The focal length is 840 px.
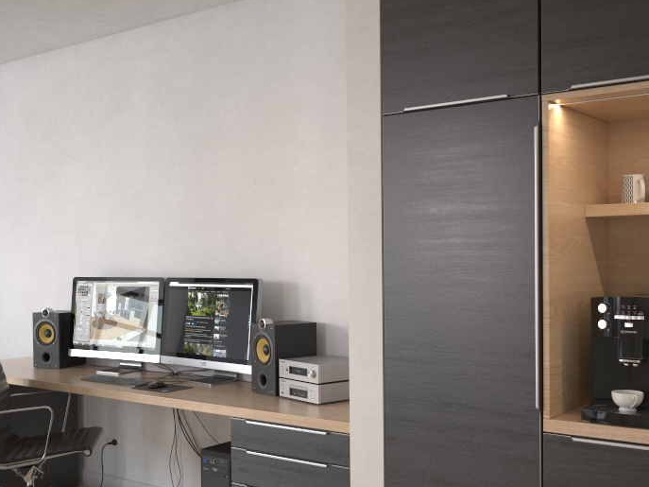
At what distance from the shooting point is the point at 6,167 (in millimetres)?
5557

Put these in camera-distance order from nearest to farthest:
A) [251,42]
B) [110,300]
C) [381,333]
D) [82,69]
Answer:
[381,333] → [251,42] → [110,300] → [82,69]

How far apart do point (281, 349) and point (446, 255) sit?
45.6 inches

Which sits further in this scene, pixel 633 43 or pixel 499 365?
pixel 499 365

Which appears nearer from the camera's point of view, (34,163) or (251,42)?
(251,42)

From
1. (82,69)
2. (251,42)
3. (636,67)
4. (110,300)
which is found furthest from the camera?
(82,69)

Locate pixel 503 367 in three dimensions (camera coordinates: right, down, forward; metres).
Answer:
(0.60, 0.41, 2.81)

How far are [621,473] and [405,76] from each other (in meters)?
1.52

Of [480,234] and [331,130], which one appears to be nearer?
[480,234]

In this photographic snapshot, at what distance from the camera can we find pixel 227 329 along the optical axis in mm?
4138

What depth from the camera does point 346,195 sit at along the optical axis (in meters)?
3.92

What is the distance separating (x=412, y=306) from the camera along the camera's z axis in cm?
302

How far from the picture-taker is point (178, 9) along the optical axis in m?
4.46

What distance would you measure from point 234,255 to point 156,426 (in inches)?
45.0

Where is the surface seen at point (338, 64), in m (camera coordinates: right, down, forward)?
(0.06, -0.83, 3.96)

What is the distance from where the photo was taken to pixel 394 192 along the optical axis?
3072 mm

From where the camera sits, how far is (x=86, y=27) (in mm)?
4761

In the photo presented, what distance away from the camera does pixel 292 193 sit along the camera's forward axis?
4111 mm

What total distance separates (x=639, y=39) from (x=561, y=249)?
693 millimetres

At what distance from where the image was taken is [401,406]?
304 centimetres

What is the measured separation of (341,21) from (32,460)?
254 centimetres

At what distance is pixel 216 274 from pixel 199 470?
1.07m

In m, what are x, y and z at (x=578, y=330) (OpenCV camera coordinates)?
(0.88, 0.30, 2.94)
